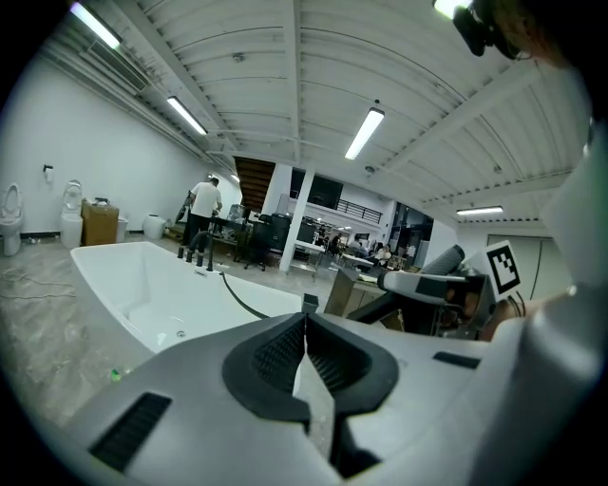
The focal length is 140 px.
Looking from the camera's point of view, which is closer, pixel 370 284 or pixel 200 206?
pixel 370 284

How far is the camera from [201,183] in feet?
7.867

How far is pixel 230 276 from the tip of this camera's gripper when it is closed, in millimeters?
1049

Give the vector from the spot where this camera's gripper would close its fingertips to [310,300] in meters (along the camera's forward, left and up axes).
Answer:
(1.545, -0.068, -0.645)

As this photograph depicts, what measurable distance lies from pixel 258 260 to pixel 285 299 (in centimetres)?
277.4

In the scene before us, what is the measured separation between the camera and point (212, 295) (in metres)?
0.911

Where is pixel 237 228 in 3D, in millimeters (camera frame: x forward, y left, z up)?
(3064, 1484, 321)

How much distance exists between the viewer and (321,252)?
3.364 metres

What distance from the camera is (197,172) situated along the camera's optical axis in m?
3.888

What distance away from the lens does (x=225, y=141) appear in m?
3.226

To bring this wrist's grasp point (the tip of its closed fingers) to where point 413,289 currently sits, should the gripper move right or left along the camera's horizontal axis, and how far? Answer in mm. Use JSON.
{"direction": "right", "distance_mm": 119}

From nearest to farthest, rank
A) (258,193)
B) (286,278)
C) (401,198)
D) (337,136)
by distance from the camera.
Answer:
(337,136)
(286,278)
(401,198)
(258,193)

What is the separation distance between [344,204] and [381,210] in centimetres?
200.1

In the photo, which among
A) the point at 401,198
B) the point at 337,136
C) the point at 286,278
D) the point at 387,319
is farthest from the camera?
the point at 401,198

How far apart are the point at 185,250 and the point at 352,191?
6948mm

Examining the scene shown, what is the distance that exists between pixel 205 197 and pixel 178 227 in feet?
7.586

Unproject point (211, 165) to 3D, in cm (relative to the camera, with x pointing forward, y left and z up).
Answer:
(443.9, 344.4, 287.4)

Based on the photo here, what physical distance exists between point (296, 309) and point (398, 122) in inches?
106.43

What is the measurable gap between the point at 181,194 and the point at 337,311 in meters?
5.228

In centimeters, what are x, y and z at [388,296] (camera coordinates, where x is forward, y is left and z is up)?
(17.1, -11.4, -7.3)

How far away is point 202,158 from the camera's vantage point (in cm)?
373.9

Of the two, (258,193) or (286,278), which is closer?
(286,278)

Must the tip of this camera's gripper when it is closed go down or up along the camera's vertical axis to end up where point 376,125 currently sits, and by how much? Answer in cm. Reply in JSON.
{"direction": "up", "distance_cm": 157.6}

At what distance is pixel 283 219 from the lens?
3799 millimetres

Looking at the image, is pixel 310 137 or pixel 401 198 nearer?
pixel 310 137

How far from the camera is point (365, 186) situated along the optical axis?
142.99 inches

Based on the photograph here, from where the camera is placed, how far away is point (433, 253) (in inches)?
188.66
